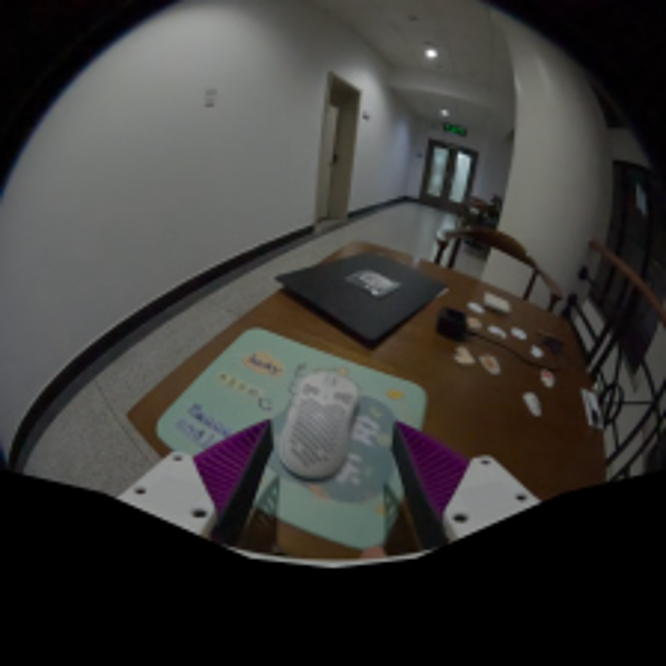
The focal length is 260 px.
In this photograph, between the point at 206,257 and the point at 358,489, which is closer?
the point at 358,489

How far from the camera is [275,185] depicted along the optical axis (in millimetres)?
2064

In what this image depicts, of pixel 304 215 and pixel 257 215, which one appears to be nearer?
pixel 257 215

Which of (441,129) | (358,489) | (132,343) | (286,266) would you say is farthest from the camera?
(441,129)

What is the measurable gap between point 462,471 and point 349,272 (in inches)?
18.85

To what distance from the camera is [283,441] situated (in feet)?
0.738

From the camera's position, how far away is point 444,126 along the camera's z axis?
14.093 ft

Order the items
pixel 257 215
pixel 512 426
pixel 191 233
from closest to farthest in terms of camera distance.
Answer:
pixel 512 426 < pixel 191 233 < pixel 257 215

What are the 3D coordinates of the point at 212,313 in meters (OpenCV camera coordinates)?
(-0.834, -0.127, 1.662)

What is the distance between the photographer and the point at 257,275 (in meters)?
2.130

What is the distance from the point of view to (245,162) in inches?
63.68

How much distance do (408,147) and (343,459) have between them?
21.524 ft

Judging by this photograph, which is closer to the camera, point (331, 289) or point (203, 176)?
point (331, 289)

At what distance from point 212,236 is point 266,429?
199.8 centimetres

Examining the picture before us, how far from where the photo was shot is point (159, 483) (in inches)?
2.59

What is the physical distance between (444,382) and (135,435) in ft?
4.299

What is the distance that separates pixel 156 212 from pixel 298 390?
5.355 feet

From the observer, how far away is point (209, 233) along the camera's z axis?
1704mm

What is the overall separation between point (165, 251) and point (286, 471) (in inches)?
68.80

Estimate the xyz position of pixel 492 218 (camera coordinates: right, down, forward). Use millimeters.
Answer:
(2599, -1861, 3375)

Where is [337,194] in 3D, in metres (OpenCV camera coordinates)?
(0.057, -1.946, 3.332)

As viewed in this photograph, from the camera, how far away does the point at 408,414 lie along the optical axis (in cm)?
27.9

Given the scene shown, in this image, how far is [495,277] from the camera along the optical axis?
153.1 cm
